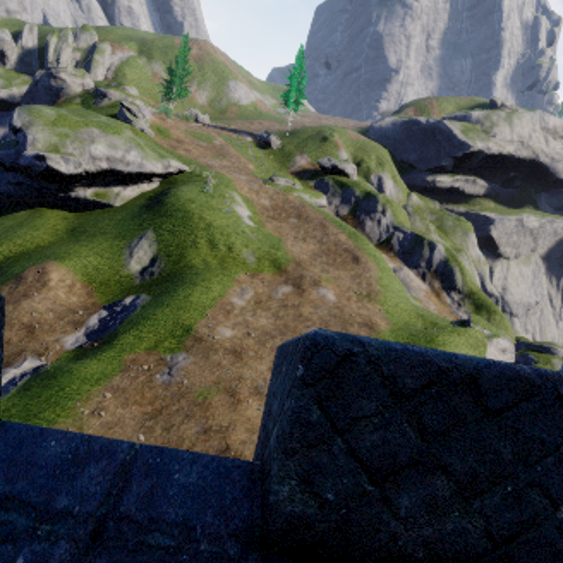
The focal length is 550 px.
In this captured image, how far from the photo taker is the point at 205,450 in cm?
2107

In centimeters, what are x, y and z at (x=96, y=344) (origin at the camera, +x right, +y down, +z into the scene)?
(-959, 324, 2816)

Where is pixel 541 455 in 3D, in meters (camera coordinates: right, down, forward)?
(1.02, 0.68, 2.17)

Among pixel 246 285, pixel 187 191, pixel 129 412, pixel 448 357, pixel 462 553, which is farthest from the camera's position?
pixel 187 191

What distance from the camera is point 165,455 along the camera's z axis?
2.78 m

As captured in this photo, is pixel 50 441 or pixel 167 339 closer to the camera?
pixel 50 441

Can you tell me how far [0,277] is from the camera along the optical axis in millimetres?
34392

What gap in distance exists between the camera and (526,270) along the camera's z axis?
73.0 m

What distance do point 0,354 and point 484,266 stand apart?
65.2m

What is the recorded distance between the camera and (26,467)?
2.47 m

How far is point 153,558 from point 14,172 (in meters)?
47.3

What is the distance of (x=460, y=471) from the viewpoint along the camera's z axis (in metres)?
2.18

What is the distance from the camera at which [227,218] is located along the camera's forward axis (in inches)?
1550

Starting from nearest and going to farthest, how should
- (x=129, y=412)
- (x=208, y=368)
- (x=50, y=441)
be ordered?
1. (x=50, y=441)
2. (x=129, y=412)
3. (x=208, y=368)

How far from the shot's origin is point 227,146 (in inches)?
2361

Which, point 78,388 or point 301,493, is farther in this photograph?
point 78,388

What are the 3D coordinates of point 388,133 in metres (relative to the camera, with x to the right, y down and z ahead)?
(14.12, -19.69, 73.60)

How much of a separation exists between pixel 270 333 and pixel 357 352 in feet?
90.0

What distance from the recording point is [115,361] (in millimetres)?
26089

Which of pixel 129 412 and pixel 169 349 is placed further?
pixel 169 349

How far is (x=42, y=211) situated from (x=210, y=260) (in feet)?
51.0

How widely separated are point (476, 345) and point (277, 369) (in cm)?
3173

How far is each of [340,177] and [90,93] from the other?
2934 centimetres
